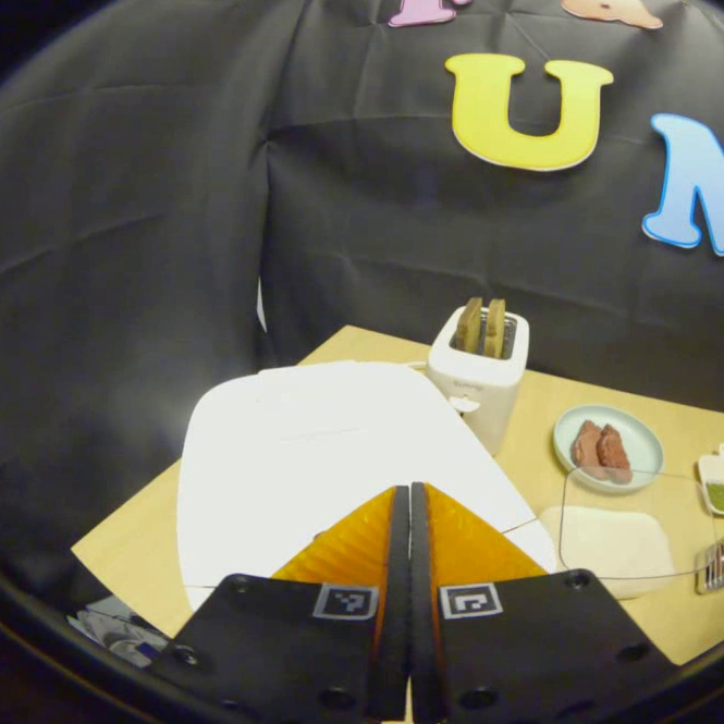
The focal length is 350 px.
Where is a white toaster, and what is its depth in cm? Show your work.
Location: (477, 379)
Endpoints: (427, 362), (517, 388)
Apparent size = sqrt((517 - 427)^2 + (388 - 362)^2) = 94 px
Actual size: about 12.6 cm
Depth = focal length * actual size / apparent size = 350 * 12.6 / 94 = 46.9 cm
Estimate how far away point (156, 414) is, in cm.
73.0
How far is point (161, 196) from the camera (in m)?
0.581
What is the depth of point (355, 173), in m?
0.724
